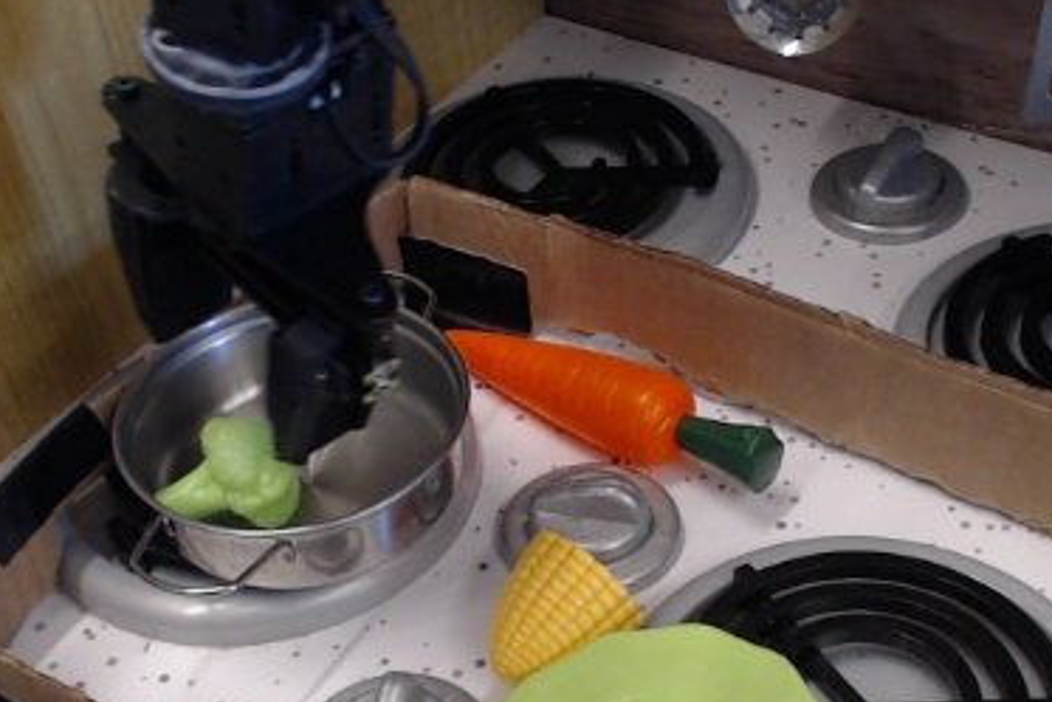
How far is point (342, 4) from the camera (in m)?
0.361
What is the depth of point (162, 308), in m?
0.454
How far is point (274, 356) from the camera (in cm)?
40.9
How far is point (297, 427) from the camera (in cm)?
42.3
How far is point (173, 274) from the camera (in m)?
0.448
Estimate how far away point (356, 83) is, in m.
0.388
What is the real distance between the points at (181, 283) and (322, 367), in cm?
7.1
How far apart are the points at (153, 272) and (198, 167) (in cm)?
5.7
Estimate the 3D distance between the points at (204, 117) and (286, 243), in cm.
3.5
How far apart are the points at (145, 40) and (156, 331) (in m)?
0.107
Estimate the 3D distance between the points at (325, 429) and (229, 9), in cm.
12.1
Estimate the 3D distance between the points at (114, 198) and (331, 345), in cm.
7.4
